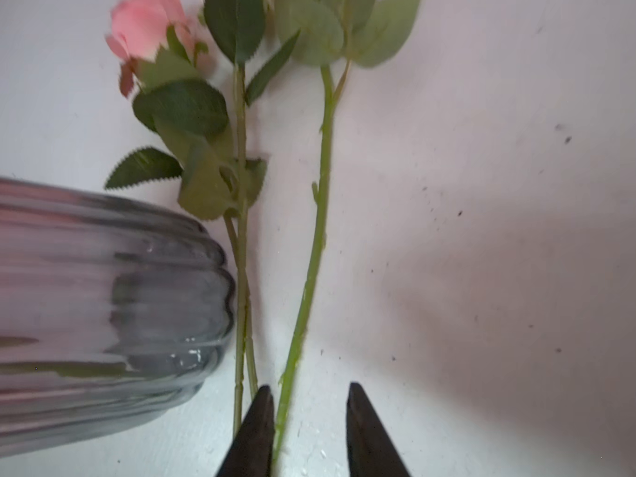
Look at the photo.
**Question:** Relative to the green stem seen at column 230, row 225, is the gripper positioned on the left or the right in this image?
[A] right
[B] left
**Answer:** A

**Question:** Measured directly from the gripper's fingertips, is the thin stem seen at column 320, row 194 at most 20 centimetres away?
[A] Yes
[B] No
**Answer:** A

